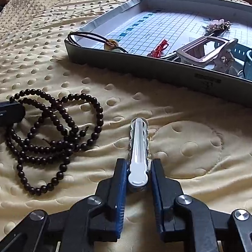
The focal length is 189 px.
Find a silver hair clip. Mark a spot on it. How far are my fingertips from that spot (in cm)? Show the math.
Where the fingertips would meet: at (139, 169), depth ≈ 12.9 cm
Silver hair clip: at (139, 145), depth ≈ 12.4 cm
Forward = object depth - fingertip depth = 12.4 - 12.9 = -0.5 cm
Right of the fingertips ≈ 0.0 cm
Down from the fingertips ≈ -1.8 cm
Distance = √(forward² + right² + down²) = √((-0.5)² + 0.0² + (-1.8)²) = 1.9 cm
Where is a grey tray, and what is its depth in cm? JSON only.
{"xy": [202, 83], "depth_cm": 15.1}
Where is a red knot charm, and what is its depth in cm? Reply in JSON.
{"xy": [160, 48], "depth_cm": 21.7}
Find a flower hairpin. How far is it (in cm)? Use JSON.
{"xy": [217, 24], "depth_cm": 24.1}
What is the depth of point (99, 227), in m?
0.066
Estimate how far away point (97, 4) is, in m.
0.427
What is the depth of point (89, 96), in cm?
15.8
